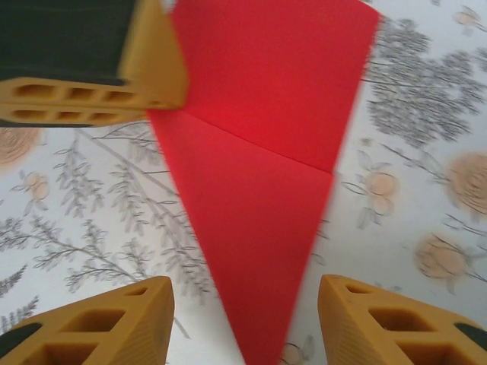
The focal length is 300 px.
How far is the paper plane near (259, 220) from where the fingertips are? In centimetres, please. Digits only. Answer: 4.7
